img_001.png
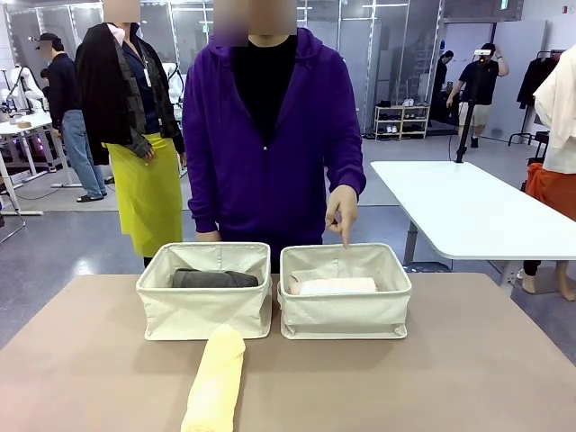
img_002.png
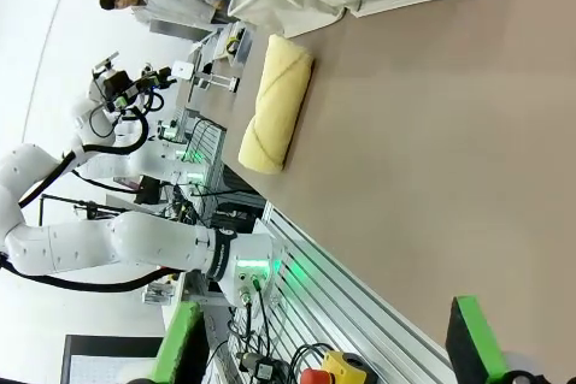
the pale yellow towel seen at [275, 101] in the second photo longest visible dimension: 22.0 cm
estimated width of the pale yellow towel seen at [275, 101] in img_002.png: 7.3 cm
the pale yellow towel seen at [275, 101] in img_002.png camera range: 68.0 cm
